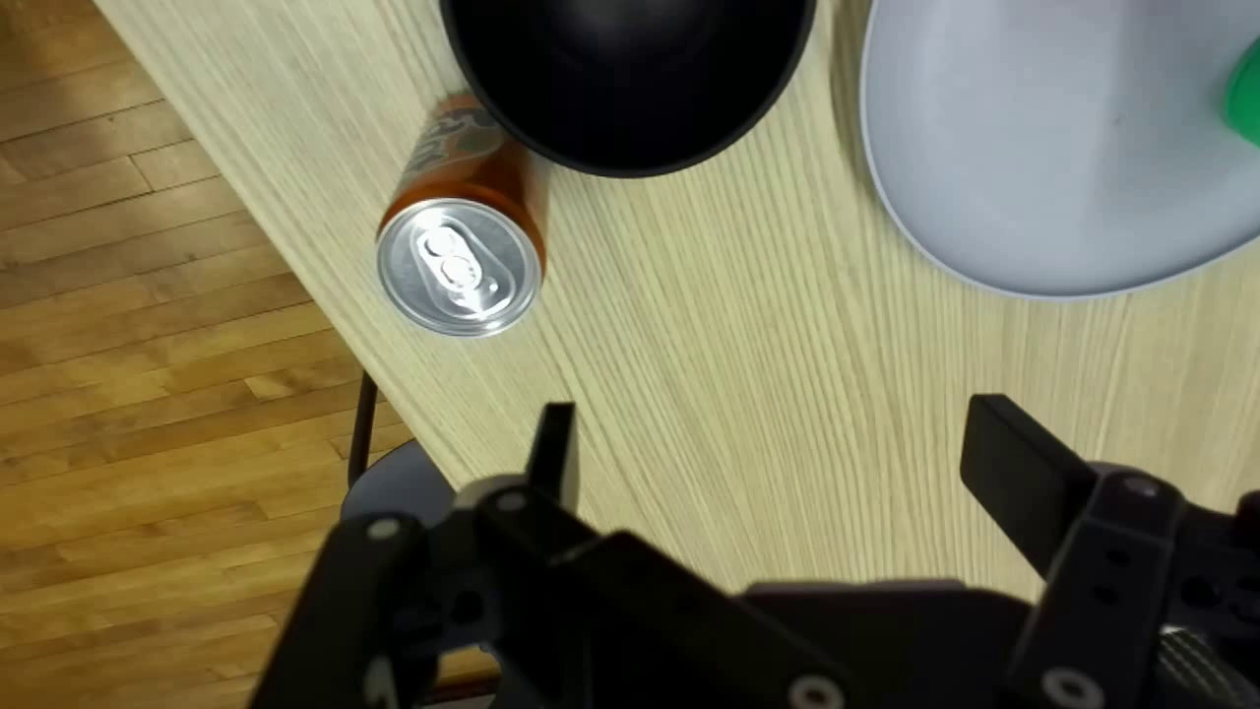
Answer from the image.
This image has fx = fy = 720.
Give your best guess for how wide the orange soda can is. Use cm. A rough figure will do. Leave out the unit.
5

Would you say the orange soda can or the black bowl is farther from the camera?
black bowl

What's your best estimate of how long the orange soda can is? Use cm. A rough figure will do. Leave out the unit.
8

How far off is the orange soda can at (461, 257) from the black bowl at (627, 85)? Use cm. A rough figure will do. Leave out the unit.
11

